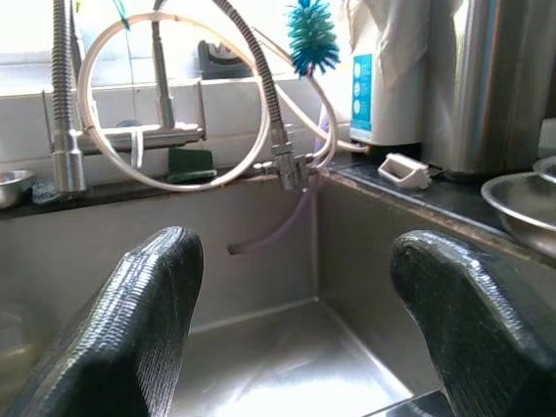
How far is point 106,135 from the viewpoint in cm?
48.9

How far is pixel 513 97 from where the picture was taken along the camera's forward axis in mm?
429

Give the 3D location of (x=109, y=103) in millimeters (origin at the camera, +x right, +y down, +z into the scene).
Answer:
(-226, -140, 523)

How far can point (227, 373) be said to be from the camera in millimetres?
524

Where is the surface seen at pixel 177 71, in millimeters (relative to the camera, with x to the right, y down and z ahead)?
(-154, -209, 602)

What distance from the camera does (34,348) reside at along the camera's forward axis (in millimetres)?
461

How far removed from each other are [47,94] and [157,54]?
148 mm

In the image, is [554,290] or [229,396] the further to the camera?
[229,396]

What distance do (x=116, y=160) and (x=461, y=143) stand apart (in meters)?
0.407

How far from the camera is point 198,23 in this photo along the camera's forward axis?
1.602 feet

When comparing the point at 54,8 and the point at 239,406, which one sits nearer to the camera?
the point at 54,8

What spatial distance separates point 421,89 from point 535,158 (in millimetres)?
159

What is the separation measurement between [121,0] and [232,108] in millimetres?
192

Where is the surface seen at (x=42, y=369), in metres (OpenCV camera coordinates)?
(-0.034, 0.023, 0.055)

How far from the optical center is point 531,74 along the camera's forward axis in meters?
0.426

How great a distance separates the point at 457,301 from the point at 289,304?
1.942 feet

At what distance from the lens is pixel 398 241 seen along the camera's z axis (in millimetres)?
102

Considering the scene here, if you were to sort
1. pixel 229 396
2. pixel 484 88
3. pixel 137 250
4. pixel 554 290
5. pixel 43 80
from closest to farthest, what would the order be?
pixel 137 250, pixel 554 290, pixel 484 88, pixel 229 396, pixel 43 80

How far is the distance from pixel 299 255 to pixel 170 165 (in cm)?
24.2

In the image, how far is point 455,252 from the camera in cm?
8.0

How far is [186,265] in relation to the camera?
9.0 cm

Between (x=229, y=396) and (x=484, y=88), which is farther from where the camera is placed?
(x=229, y=396)

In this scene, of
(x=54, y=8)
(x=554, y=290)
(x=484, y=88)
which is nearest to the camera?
(x=554, y=290)
